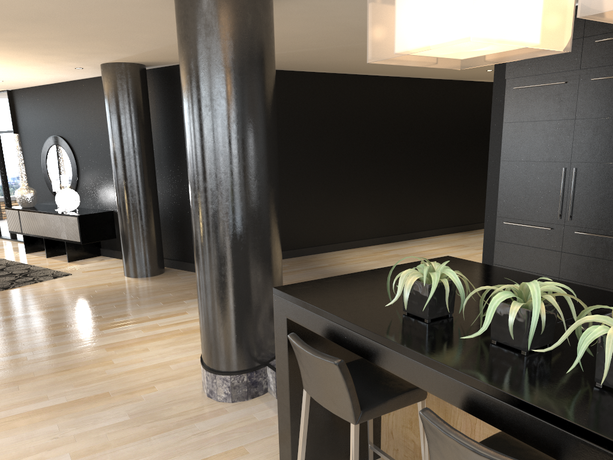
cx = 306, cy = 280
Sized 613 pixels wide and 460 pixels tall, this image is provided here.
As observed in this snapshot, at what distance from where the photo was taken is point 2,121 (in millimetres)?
9633

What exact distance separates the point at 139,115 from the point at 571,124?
500cm

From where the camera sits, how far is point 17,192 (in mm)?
8855

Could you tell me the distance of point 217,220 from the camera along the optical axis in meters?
3.36

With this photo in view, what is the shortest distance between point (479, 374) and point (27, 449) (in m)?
2.80

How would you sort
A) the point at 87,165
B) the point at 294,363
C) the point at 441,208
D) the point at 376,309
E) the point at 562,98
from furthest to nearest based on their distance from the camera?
1. the point at 441,208
2. the point at 87,165
3. the point at 562,98
4. the point at 294,363
5. the point at 376,309

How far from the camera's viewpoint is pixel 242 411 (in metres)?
3.55

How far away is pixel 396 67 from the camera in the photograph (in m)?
7.59

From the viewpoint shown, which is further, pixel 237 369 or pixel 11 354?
pixel 11 354

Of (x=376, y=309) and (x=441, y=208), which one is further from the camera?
(x=441, y=208)

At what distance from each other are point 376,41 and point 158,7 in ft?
8.45

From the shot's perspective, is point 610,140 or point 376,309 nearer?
point 376,309

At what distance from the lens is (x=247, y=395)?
3.68m

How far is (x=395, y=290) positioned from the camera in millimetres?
2432

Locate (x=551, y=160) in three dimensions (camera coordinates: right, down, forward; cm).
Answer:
(210, -104, 454)

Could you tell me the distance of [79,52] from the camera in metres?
5.76

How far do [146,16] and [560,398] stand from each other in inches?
165

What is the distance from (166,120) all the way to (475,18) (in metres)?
6.09

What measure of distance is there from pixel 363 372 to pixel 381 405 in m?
0.28

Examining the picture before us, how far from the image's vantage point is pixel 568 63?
14.1 feet

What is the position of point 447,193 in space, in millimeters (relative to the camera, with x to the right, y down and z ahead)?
(2597, -1600, 9736)

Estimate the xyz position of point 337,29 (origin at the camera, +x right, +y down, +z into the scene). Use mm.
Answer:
(284, -2315, 4865)

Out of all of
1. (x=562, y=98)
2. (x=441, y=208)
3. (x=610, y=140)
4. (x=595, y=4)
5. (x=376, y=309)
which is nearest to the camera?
(x=595, y=4)
